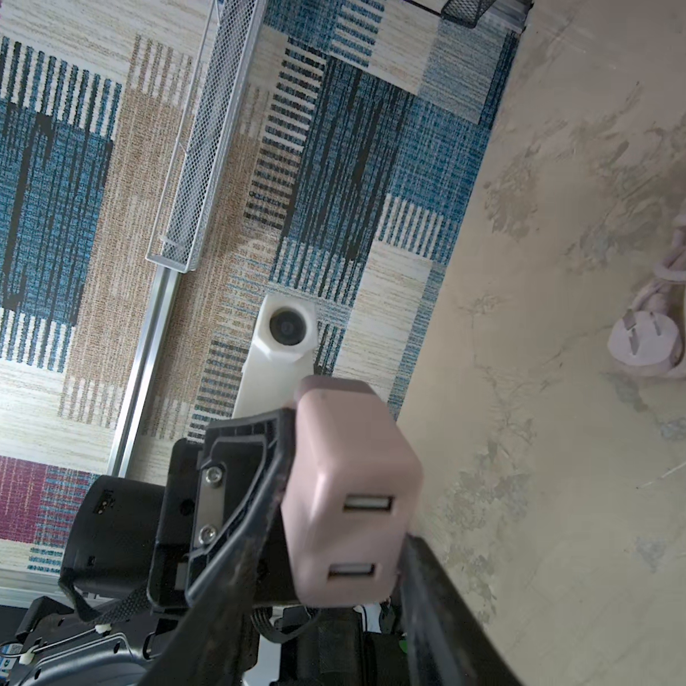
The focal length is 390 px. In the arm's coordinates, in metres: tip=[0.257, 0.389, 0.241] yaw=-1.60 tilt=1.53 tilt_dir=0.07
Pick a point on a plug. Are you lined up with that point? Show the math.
Plug: pixel (645, 339)
Spot straight below the gripper: (323, 559)
Offset right in the image ≈ 0.035 m
Offset up in the image ≈ 0.143 m
Image right, in the arm's axes = (cos(yaw), sin(yaw)) = (cos(-1.60), sin(-1.60)) = (-0.029, -1.000)
Image up, in the arm's axes = (-sin(yaw), cos(yaw)) = (1.000, -0.029)
Move = offset right · image right + offset up · image up = 0.035 · (-0.029, -1.000) + 0.143 · (1.000, -0.029) = (0.142, -0.039) m
Goal = tip + move = (0.257, 0.389) + (0.142, -0.039) = (0.399, 0.350) m
Length of the move = √(0.142² + (-0.039)²) = 0.147 m
Lined up (within 0.02 m)? 0.147 ≥ 0.02, so no
